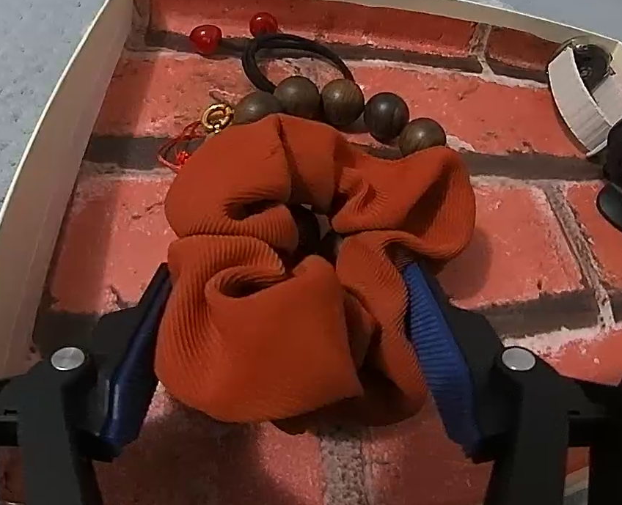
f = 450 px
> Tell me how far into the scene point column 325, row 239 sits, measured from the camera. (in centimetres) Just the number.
12.0
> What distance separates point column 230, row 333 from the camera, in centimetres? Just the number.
8.6
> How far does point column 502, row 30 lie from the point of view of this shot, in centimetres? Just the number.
23.5
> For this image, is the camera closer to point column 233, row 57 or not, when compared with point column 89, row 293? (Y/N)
N
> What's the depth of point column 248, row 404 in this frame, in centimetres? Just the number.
8.6
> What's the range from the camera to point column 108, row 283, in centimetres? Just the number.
13.3
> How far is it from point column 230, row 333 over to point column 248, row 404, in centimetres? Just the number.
1.5
